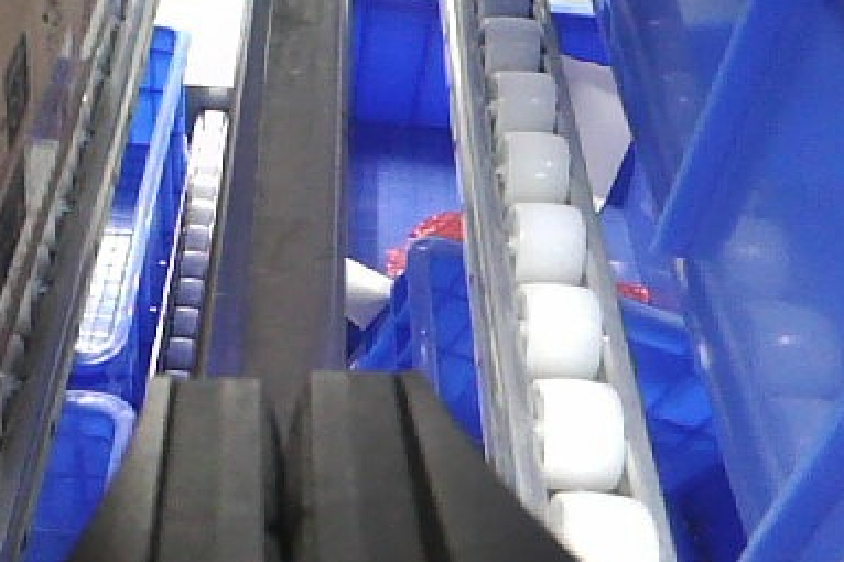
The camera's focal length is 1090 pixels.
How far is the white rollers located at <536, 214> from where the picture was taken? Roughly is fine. ~0.37 metres
